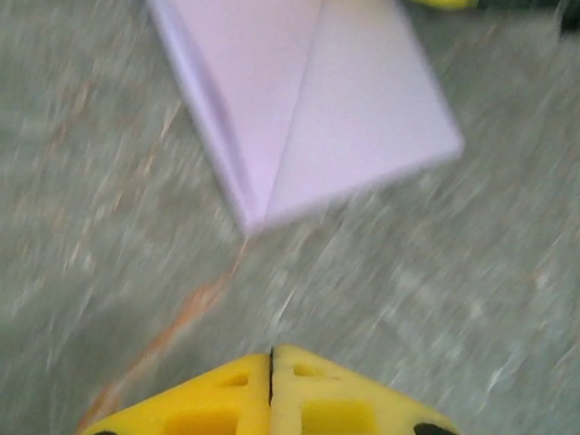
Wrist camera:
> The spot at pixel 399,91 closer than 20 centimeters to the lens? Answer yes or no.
Yes
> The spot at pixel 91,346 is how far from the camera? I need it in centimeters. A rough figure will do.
10 centimeters
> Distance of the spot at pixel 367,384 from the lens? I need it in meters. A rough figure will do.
0.08 meters
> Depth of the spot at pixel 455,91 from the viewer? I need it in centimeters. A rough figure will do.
18 centimeters
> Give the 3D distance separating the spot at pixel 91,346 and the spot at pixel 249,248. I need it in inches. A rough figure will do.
2 inches
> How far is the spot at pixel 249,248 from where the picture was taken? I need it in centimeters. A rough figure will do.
13 centimeters
